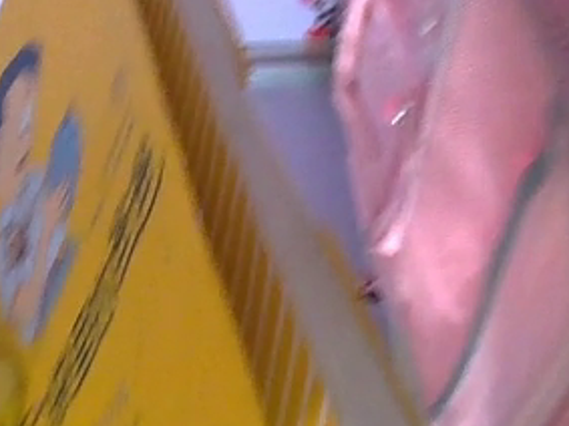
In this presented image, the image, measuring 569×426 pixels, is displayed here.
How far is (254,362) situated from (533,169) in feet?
0.424

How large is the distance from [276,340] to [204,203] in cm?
3.7

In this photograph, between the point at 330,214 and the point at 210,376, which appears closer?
the point at 210,376

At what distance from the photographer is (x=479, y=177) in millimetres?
298

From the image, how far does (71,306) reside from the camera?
198 mm

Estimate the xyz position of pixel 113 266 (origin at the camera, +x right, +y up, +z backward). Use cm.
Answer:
(-3.9, -1.2, -18.1)

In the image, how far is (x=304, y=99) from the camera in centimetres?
80.3

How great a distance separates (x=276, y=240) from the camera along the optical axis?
0.143m

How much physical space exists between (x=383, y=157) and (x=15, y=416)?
27.4cm

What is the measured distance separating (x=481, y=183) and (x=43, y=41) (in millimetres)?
164

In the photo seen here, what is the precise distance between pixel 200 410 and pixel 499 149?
0.166m

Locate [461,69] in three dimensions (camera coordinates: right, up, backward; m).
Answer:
(0.067, 0.055, -0.293)

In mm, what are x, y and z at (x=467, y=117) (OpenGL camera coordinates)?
(71, 37, -298)

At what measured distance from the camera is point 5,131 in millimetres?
255

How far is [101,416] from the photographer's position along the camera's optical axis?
17.7 centimetres

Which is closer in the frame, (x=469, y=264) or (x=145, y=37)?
(x=145, y=37)

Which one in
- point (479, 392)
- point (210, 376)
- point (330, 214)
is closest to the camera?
point (210, 376)

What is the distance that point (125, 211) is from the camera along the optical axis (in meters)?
0.177

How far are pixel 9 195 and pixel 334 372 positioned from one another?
0.504 ft

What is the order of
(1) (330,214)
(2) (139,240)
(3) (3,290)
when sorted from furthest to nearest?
(1) (330,214)
(3) (3,290)
(2) (139,240)

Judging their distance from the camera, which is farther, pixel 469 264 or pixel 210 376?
pixel 469 264

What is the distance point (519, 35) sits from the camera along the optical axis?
23.7 cm

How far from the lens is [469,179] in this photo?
30.8 centimetres
